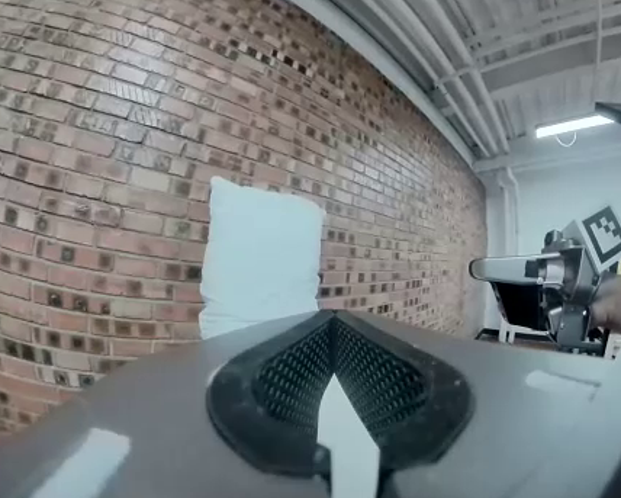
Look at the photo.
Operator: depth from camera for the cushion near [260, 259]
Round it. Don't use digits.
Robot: fifty-three centimetres
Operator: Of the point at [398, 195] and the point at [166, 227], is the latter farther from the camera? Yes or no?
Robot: no
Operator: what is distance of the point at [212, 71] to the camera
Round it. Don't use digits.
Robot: fifty-seven centimetres
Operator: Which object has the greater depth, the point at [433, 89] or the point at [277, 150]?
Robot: the point at [433, 89]
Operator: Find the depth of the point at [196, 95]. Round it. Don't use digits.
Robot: fifty-six centimetres
